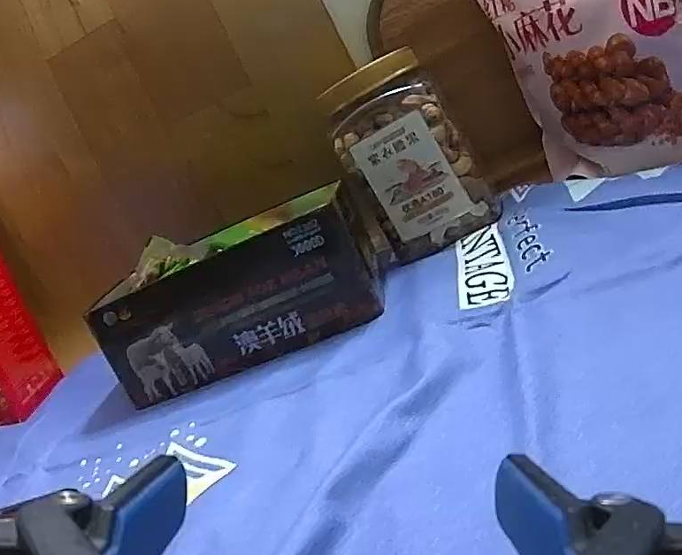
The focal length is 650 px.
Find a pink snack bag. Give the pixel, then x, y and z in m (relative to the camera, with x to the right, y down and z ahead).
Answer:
(613, 17), at (0.190, -0.184, 0.405)

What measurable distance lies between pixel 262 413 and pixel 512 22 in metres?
0.355

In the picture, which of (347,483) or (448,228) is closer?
(347,483)

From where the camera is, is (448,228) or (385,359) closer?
(385,359)

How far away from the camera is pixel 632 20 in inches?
15.56

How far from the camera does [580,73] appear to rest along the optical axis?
44.8cm

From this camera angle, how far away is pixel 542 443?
0.242 m

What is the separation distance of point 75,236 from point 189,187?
0.144 meters

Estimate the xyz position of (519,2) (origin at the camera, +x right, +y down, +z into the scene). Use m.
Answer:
(0.138, -0.215, 0.465)

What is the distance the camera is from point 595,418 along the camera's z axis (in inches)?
9.54

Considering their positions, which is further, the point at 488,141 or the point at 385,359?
the point at 488,141

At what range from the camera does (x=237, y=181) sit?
62.9 centimetres

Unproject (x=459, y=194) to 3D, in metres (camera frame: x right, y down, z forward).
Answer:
(0.092, -0.065, 0.504)

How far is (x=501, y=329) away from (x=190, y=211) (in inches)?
15.64

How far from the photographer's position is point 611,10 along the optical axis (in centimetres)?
40.4

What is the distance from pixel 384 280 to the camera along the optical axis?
0.514 metres

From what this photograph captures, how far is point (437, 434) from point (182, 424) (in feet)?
0.615

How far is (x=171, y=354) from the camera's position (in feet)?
1.517
